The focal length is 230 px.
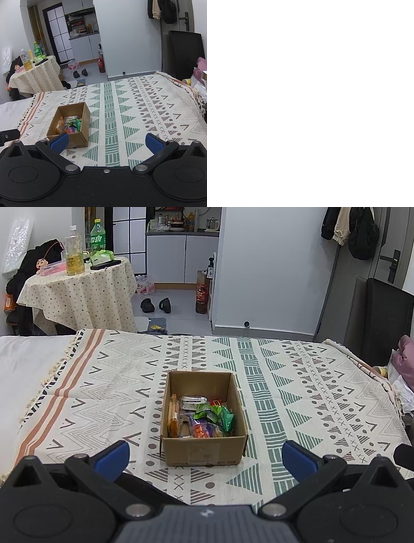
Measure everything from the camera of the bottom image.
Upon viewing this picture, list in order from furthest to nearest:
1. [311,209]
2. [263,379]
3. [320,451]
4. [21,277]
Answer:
[311,209] → [21,277] → [263,379] → [320,451]

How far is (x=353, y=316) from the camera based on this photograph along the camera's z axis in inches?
33.35

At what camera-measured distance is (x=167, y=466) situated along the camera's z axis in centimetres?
42.8

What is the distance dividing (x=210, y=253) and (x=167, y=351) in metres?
2.193

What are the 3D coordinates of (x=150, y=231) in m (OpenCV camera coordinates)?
(-0.679, -1.770, 2.388)

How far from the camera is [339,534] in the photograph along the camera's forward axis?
1.65 inches

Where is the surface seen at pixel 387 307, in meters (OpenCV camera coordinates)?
(0.797, -0.311, 0.766)

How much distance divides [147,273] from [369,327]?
256.2 cm

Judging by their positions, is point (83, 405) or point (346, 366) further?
point (346, 366)

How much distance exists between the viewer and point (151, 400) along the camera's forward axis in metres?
0.581

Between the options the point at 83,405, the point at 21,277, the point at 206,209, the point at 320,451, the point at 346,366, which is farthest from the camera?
the point at 206,209

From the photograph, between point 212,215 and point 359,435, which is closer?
point 359,435

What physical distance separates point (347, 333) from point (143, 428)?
906 millimetres

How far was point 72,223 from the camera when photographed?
1.224m

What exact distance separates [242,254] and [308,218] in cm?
59.5

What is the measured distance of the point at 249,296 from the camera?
5.624ft

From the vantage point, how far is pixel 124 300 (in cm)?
101.8

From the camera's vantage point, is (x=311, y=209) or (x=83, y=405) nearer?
(x=83, y=405)

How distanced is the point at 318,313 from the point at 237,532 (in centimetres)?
203.7

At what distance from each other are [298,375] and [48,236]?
6.194 ft

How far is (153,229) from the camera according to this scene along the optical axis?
238.1 centimetres

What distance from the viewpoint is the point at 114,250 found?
110.55 inches

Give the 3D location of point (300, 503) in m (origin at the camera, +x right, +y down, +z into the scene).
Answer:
(0.029, 0.040, 0.060)
